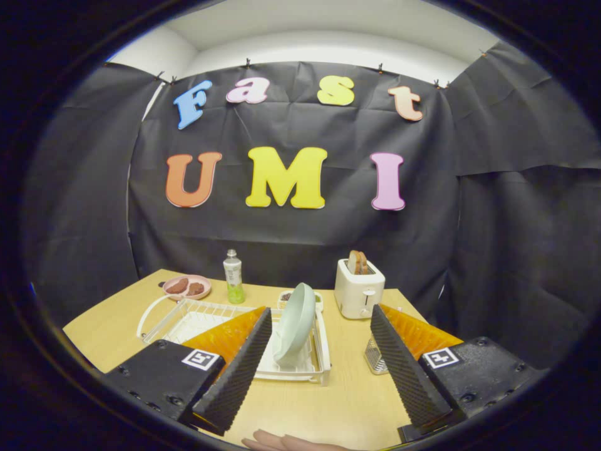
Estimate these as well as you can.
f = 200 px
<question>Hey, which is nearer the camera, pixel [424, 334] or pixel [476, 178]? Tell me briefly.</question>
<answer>Going with pixel [424, 334].</answer>
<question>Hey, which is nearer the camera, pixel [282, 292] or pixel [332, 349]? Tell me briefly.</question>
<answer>Going with pixel [332, 349].</answer>
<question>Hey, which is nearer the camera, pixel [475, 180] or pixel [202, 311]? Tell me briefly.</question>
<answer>Going with pixel [202, 311].</answer>
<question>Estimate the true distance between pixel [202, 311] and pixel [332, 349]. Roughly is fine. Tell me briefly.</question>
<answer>Approximately 16 inches.</answer>
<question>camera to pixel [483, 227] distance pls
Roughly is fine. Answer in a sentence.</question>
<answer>I'd estimate 24 inches.</answer>
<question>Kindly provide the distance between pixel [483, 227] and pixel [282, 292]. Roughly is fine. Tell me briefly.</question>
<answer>Around 37 inches, point to point.</answer>
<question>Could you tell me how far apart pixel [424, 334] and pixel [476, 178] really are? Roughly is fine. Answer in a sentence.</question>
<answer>They're about 39 inches apart.</answer>
